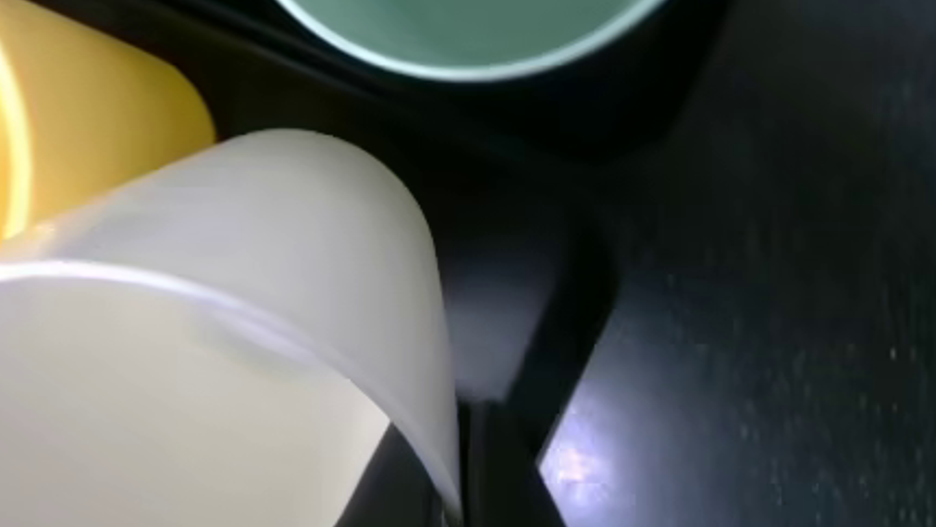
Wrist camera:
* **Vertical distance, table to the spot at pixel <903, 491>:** 0 mm
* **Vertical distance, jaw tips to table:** 80 mm
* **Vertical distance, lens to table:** 176 mm
